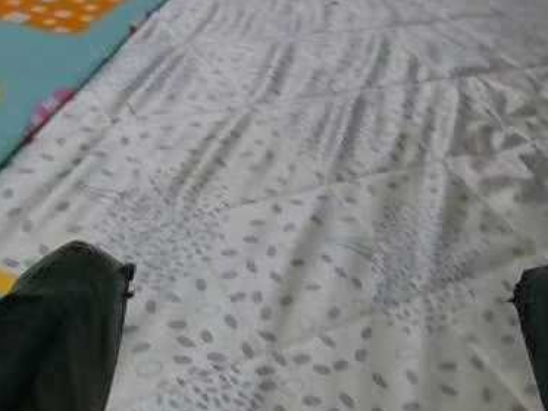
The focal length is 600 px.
Q1. how far away is the quilted bed cover at (x=368, y=197) from the camera in this shot
(Unit: inches)
A1. 14.6 inches

Q2. Checking: how far is point (x=131, y=366) from my camera right now? (Unit: inches)
A2. 9.9 inches

Q3. How far apart are the quilted bed cover at (x=368, y=197) and point (x=200, y=50) in real space, point to point? (Unit: inches)
A3. 7.5 inches

Q4. point (x=395, y=38) or point (x=128, y=345) nearer to camera
A4. point (x=128, y=345)

Q5. Give me the range from the camera to point (x=388, y=291). (Unit: inches)
A5. 12.3 inches

